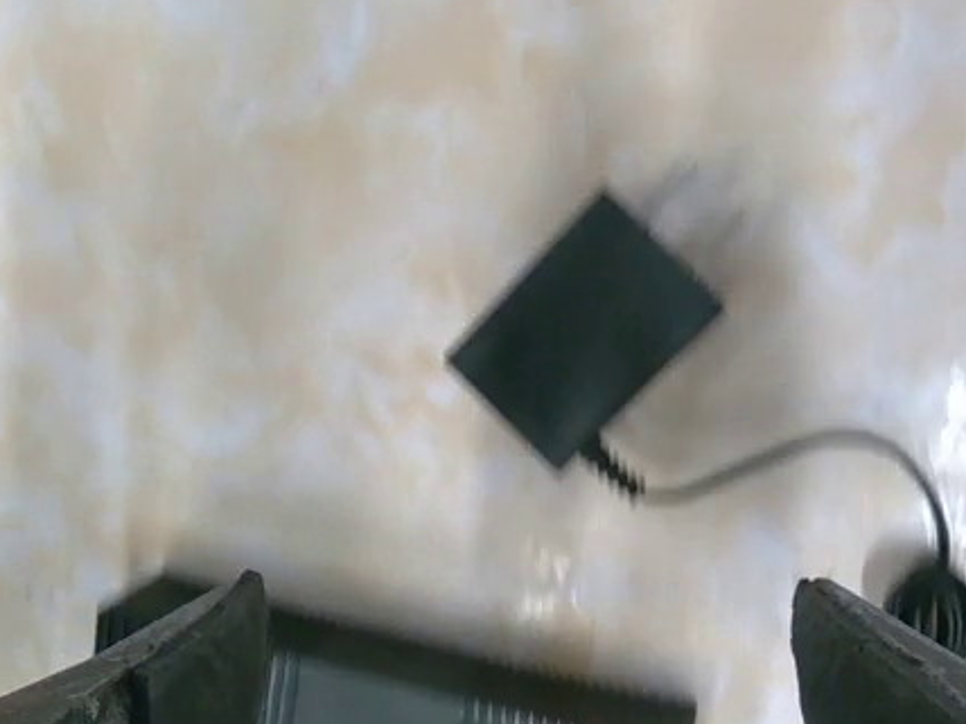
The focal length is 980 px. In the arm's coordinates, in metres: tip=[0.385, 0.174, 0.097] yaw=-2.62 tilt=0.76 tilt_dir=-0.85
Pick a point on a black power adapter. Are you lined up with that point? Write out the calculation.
Black power adapter: at (585, 328)
Where the gripper would land if it went straight down: (596, 509)
Gap right in the picture ≈ 0.001 m
Gap up in the picture ≈ 0.042 m
Picture right, in the arm's axes = (cos(yaw), sin(yaw)) = (cos(-2.62), sin(-2.62)) = (-0.867, -0.498)
Picture up, in the arm's axes = (-sin(yaw), cos(yaw)) = (0.498, -0.867)
Move = gap right · picture right + gap up · picture up = 0.001 · (-0.867, -0.498) + 0.042 · (0.498, -0.867) = (0.020, -0.037) m
Target = tip + move = (0.385, 0.174) + (0.020, -0.037) = (0.405, 0.137) m
Distance to move = √(0.020² + (-0.037)²) = 0.042 m
Lined up (within 0.02 m)? 0.042 ≥ 0.02, so no
